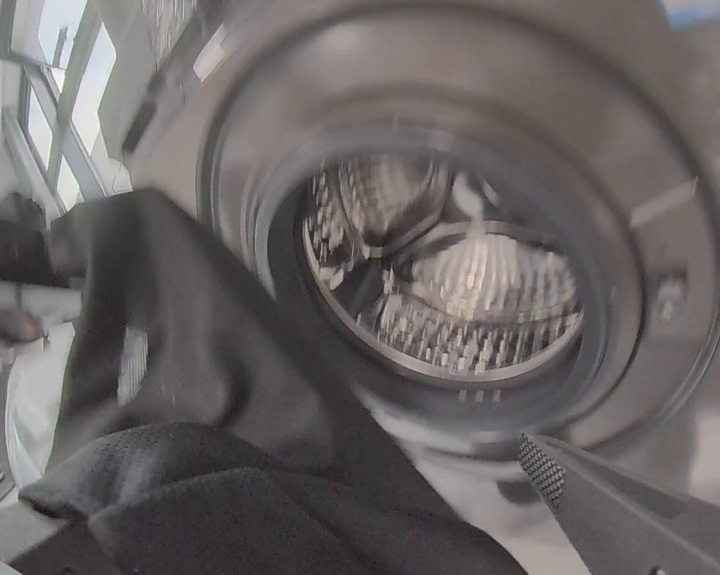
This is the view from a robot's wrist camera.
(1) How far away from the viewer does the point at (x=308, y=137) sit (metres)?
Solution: It's about 0.229 metres away.
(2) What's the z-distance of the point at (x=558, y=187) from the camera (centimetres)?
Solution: Estimated at 16.7 centimetres.
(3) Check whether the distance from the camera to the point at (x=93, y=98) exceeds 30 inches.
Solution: yep
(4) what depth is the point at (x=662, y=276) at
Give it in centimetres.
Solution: Maybe 15.9 centimetres.
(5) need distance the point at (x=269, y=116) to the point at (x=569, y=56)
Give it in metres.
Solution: About 0.205 metres.
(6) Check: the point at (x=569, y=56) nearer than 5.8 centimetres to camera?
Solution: nope
